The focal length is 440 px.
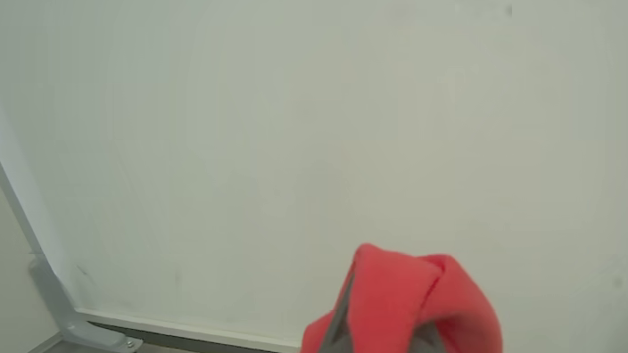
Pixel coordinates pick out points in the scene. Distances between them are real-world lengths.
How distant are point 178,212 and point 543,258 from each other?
0.614 metres

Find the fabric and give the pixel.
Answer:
(473, 340)

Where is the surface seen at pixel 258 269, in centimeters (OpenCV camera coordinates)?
(-9.7, 16.3, 77.3)

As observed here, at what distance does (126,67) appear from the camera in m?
0.761

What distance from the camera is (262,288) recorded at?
78.3 cm

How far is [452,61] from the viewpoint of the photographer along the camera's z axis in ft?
1.702

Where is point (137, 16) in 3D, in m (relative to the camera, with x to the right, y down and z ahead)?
(-0.243, -0.221, 0.718)

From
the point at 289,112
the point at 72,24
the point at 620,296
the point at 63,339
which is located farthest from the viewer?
the point at 63,339

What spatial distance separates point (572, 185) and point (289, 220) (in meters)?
0.419

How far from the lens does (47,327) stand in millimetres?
965

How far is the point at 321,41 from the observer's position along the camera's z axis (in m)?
0.592

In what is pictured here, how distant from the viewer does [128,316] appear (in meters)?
0.988

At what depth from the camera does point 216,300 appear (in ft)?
2.796

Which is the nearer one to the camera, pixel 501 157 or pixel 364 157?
pixel 501 157

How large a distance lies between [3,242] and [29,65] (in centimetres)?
33.7

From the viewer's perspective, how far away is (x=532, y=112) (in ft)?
1.599

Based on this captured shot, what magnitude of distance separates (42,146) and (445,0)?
2.572ft
